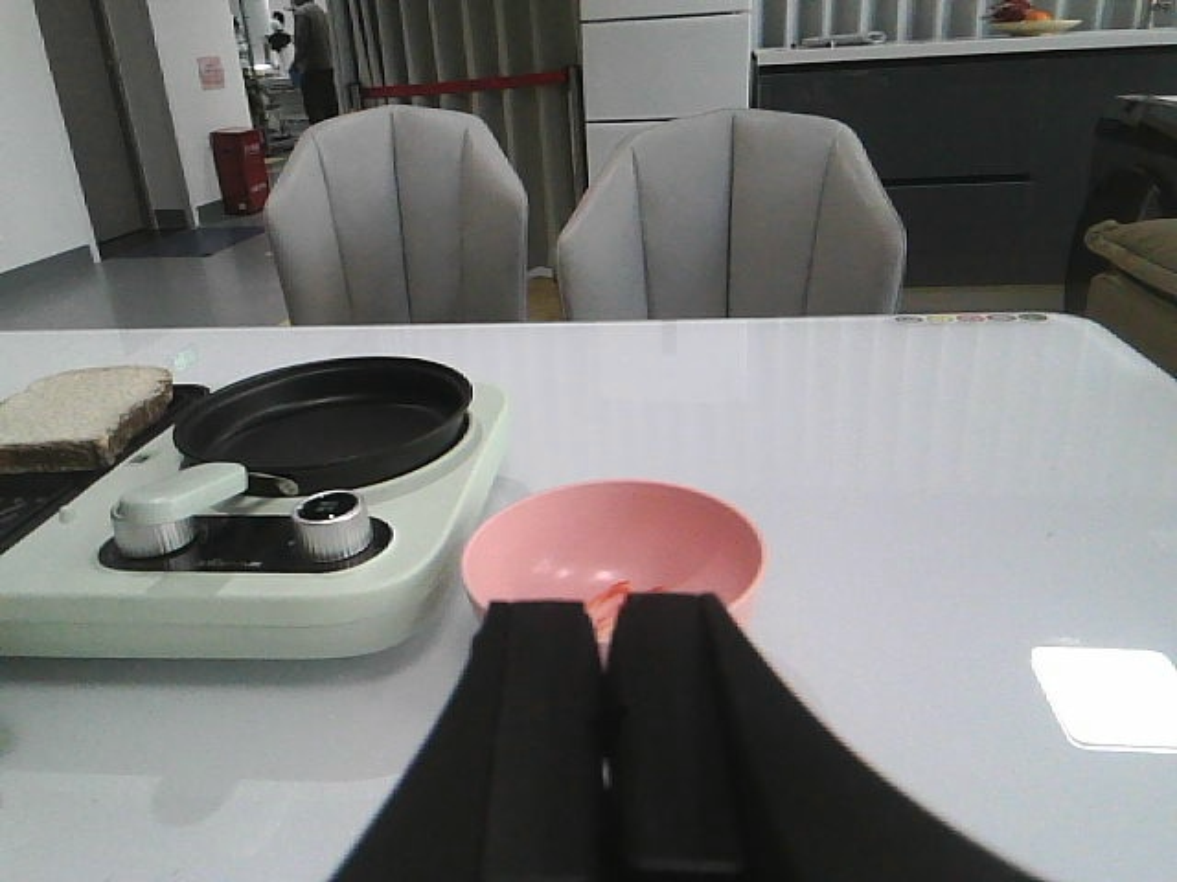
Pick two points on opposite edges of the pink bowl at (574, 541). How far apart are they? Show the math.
True span ≈ 12.9 cm
Opposite edges: (470, 543), (764, 553)
Apparent span = √((764 - 470)² + (553 - 543)²) = 294 px
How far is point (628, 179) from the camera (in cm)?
132.2
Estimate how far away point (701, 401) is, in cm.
70.9
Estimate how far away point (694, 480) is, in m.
0.583
